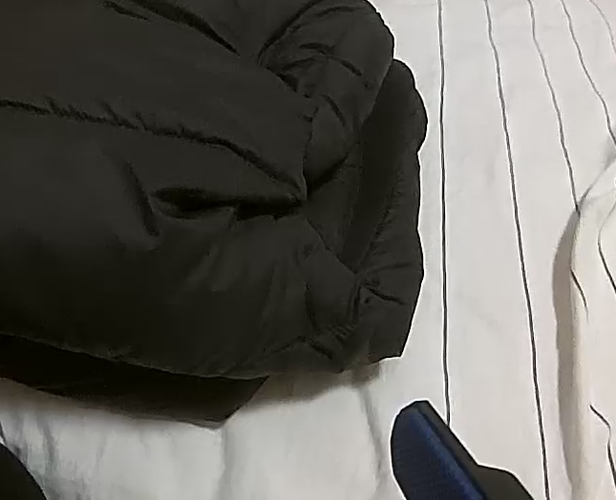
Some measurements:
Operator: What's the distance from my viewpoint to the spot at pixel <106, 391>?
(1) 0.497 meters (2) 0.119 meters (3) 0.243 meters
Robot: 3
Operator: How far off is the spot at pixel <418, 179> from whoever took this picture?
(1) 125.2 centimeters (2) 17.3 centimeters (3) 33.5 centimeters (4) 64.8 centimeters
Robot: 3
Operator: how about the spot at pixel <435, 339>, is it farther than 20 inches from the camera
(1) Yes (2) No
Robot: 2
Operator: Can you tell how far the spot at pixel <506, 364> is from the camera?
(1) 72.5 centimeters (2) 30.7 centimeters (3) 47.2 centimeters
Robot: 2
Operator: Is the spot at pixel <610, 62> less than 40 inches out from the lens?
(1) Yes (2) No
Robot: 1
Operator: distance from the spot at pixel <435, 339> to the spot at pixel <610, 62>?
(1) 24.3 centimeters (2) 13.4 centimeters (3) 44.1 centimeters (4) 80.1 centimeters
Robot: 3
